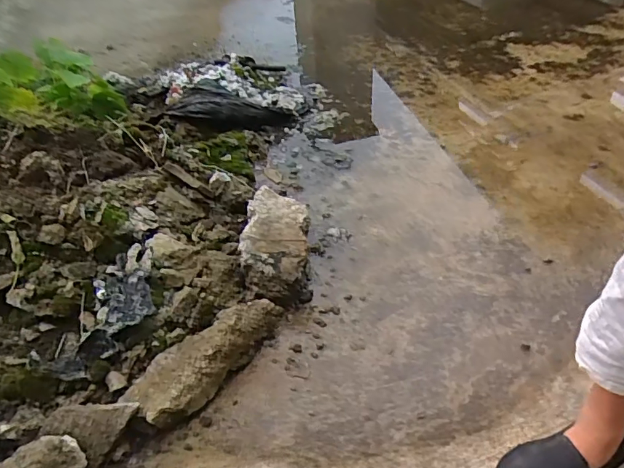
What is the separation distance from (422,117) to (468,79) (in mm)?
358

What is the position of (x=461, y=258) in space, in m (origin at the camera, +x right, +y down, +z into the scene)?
(0.335, 0.054, 1.056)

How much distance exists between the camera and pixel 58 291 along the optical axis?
861mm

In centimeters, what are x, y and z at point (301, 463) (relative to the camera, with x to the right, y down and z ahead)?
(-1.6, 35.5, 72.9)

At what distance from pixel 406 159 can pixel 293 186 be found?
0.348m

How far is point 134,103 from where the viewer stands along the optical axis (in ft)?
4.913

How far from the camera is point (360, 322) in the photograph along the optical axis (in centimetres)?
93.1

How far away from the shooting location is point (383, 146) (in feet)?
4.608

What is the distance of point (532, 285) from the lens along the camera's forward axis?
97.7 centimetres

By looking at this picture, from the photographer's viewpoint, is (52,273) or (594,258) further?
(594,258)

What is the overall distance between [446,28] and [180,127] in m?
1.552

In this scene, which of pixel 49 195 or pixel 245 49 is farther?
pixel 245 49

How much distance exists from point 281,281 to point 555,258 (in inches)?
23.67

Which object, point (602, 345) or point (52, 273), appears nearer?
point (602, 345)

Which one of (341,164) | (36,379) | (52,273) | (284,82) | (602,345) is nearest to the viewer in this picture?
(602,345)

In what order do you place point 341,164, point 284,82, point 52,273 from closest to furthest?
point 52,273 → point 341,164 → point 284,82

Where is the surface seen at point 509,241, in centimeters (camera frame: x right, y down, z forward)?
(45.2, 1.8, 108.0)

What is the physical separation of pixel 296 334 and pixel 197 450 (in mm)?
266

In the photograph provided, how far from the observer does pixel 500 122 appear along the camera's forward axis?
148.8 cm

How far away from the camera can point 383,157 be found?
137.3 cm

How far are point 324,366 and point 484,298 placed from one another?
0.362 meters

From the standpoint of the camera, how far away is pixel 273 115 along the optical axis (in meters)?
1.487

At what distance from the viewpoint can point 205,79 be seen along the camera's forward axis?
1.434 metres
